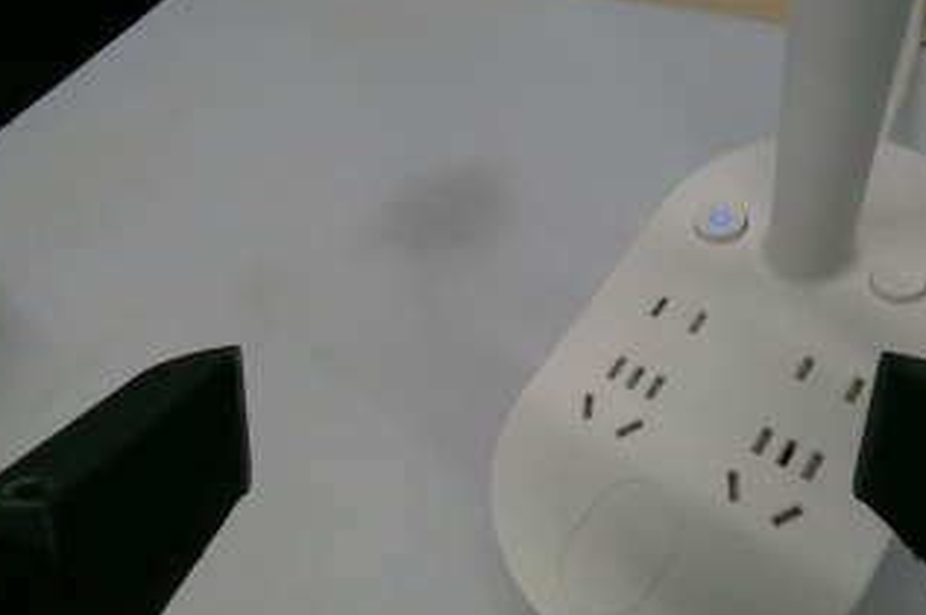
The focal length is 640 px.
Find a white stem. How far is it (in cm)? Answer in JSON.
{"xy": [851, 1], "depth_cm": 11.6}
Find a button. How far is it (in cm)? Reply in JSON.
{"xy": [722, 221], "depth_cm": 19.9}
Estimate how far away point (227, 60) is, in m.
0.433
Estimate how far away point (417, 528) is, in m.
0.209
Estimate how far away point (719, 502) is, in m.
0.157
